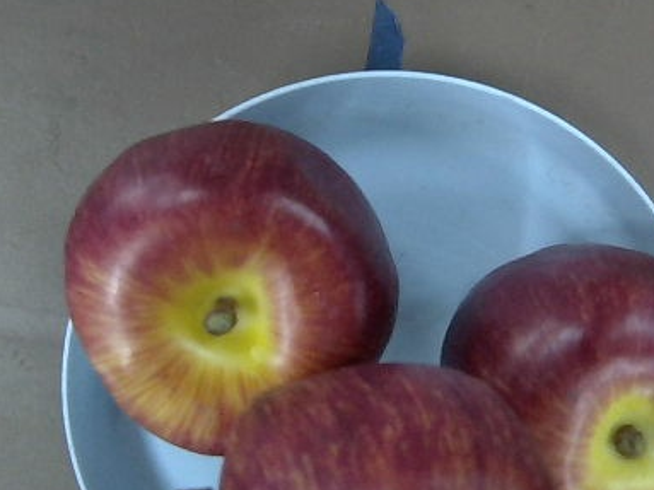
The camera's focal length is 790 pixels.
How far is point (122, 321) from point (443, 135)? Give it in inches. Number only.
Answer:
4.0
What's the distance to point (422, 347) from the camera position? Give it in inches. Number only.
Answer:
9.3
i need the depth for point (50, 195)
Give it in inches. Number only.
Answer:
9.5
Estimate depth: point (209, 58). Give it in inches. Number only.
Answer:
9.1
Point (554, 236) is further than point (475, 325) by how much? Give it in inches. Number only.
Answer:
1.5
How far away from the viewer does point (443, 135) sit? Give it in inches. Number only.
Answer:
8.7
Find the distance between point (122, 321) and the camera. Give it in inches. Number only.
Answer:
6.7
